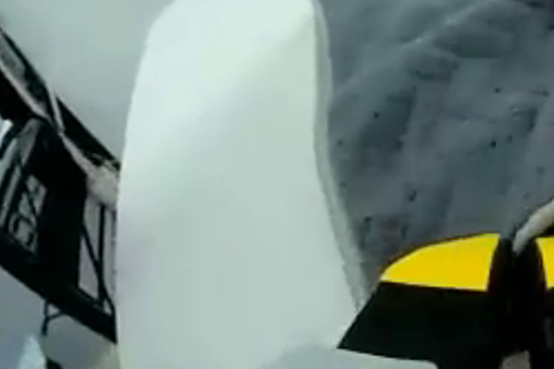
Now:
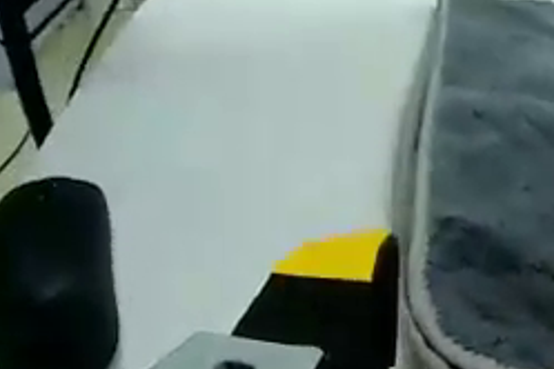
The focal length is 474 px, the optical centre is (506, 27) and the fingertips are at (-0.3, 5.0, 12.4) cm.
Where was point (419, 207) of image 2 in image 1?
[342, 223]
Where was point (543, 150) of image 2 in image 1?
[427, 94]
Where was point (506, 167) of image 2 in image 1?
[399, 135]
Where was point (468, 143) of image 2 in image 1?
[362, 134]
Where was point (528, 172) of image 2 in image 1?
[419, 127]
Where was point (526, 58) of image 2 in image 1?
[394, 8]
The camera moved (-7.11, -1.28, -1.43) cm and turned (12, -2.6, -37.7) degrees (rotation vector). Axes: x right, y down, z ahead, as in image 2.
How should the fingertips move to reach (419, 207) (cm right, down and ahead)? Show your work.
In image 1: (342, 223)
Lens distortion: too large to triangulate
Depth ≈ 17.7 cm
Right of the camera ≈ -3.5 cm
Down from the camera ≈ 7.2 cm
From the fingertips = (right, down, depth) - fingertips = (-3.5, 7.2, 17.7) - (-0.3, 5.0, 12.4) = (-3.2, 2.2, 5.3) cm
Between the fingers? no
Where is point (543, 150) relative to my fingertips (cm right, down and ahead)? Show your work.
In image 1: (427, 94)
Lens distortion: small
Corrected for the turn = (427, 94) rotated by (-12, 2.6, 37.7) degrees = (388, 133)
Shift in x = 388 - 543 = -155 px
Pixels from centre = 388 - 506 = -118 px
Depth = (focal length * move right - pixels from centre * move ahead) / shift = (474 * (-7.11) - (-118) * (-1.43)) / (-155) = (-3370.14 - 168.74) / (-155) = -3538.88 / (-155) = 22.8 cm
Right of the camera = (x - centre x) * depth / focal length = (543 - 506) * 22.8 / 474 = 1.8 cm
Down from the camera = (y - centre y) * depth / focal length = (150 - 27) * 22.8 / 474 = 5.9 cm
From the fingertips = (right, down, depth) - fingertips = (1.8, 5.9, 22.8) - (-0.3, 5.0, 12.4) = (2.1, 0.9, 10.4) cm
Between the fingers? no
